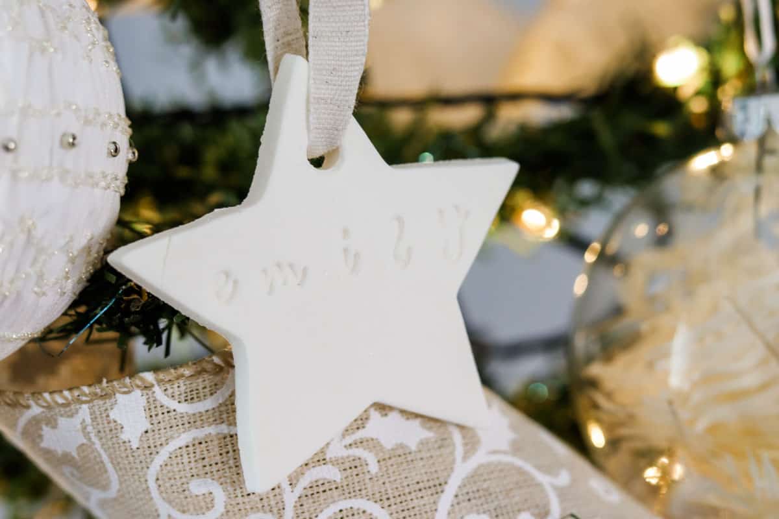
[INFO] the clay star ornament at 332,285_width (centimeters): 6.8
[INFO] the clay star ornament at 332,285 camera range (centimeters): 20.1
